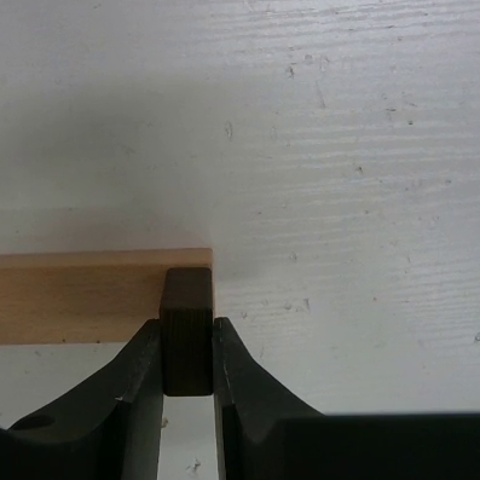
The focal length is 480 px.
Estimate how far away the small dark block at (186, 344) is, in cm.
15.2
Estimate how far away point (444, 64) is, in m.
0.146
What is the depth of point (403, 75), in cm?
14.8
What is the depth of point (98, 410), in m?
0.079
